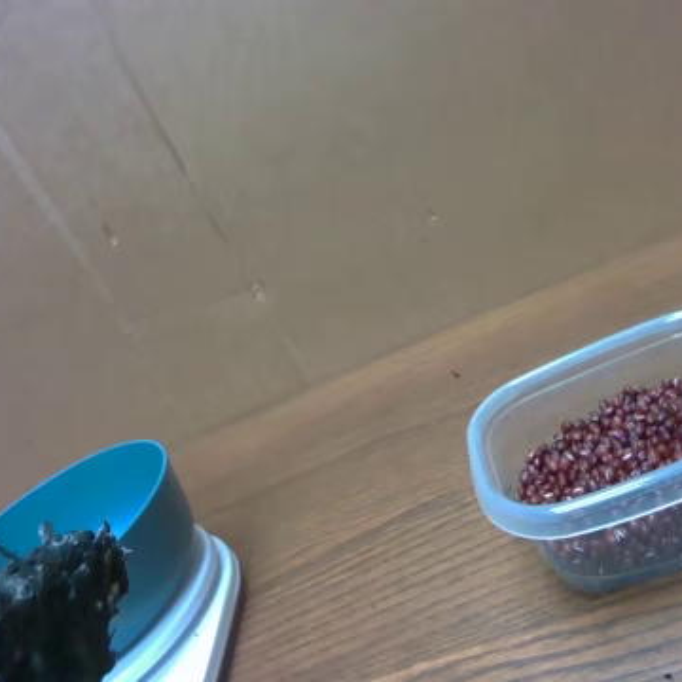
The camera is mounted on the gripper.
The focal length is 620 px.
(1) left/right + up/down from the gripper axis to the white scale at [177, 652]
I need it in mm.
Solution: left: 143 millimetres / down: 234 millimetres
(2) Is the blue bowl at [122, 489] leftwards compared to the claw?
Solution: yes
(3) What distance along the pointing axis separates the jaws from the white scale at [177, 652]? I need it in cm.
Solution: 16.8 centimetres
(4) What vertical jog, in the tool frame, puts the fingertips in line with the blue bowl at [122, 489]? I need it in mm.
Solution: down: 205 millimetres
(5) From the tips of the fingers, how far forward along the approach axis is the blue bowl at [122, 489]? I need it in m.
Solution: 0.275 metres
